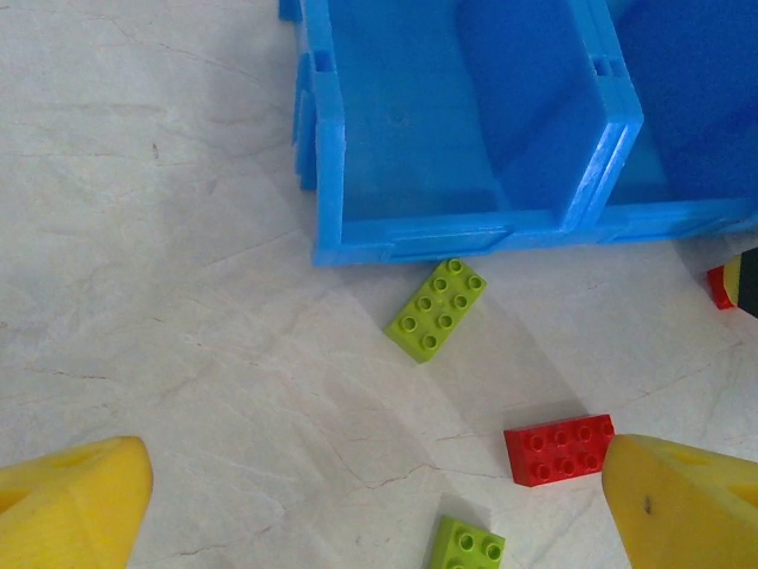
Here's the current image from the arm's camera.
Input: quick one: does the red lego @ (548,453) move right or left to get to the lime green lego @ (430,317)?
A: left
B: right
Output: A
Input: Which direction on screen, down or up, brings the lime green lego @ (430,317) to the red lego @ (548,453)?
A: down
B: up
Output: A
Input: Hey, if I nudge the gripper 200 millimetres forward, are the fingertips going to end up past the red lego @ (548,453)?
A: No
B: Yes
Output: B
